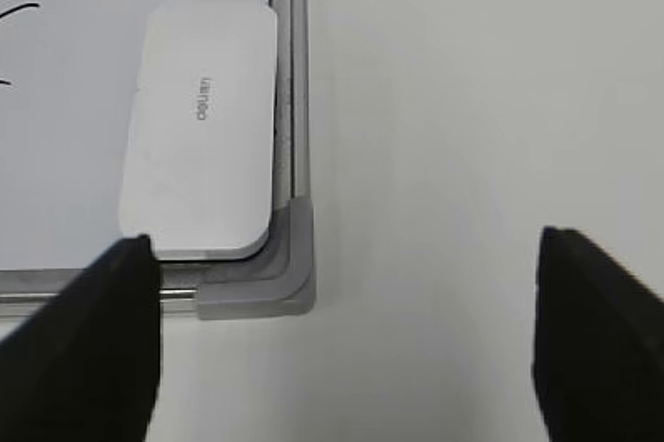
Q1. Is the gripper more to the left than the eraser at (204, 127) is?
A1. No

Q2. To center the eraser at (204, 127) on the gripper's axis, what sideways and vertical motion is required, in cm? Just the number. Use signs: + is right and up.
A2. -5.7, -7.7

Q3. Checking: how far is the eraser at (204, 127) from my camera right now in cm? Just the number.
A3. 35.3

